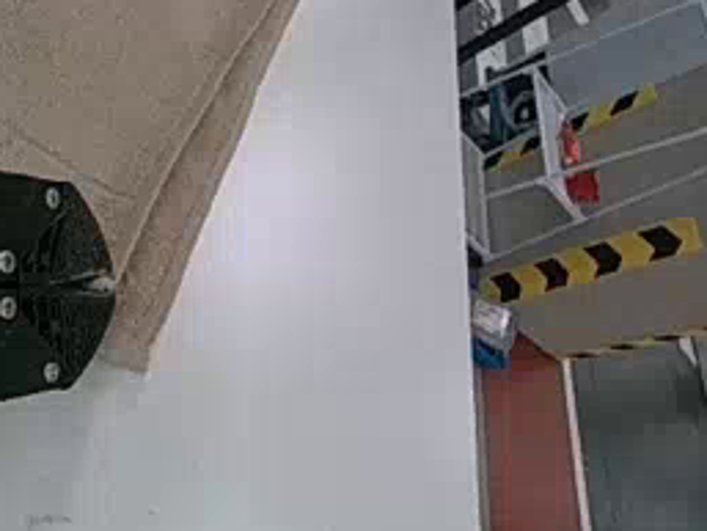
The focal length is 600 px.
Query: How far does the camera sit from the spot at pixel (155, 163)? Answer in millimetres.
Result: About 289 millimetres
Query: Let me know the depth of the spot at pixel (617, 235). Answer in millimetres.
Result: About 2194 millimetres
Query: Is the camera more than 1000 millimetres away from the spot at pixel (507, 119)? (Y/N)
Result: Y
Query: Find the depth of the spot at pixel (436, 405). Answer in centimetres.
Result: About 43.5 centimetres
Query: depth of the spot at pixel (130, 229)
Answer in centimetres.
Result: About 26.4 centimetres
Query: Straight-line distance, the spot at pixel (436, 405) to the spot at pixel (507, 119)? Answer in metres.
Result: About 2.572 metres
